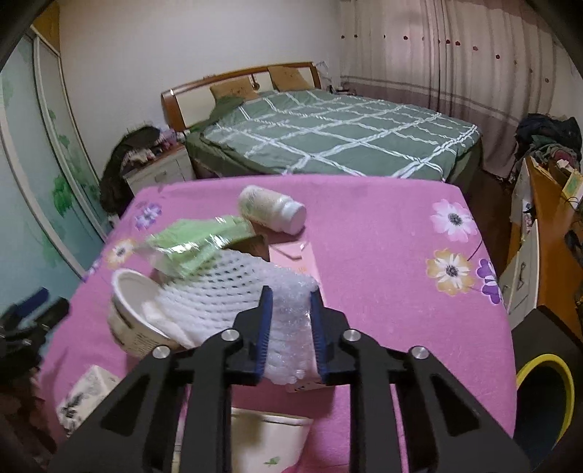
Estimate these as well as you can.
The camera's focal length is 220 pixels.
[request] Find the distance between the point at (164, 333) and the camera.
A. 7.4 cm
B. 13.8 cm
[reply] B
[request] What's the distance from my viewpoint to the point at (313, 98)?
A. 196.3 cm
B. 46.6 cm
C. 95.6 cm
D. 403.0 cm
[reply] A
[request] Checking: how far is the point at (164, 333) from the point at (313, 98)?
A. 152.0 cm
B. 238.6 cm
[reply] B
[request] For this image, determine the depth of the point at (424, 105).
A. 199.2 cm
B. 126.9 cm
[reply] A
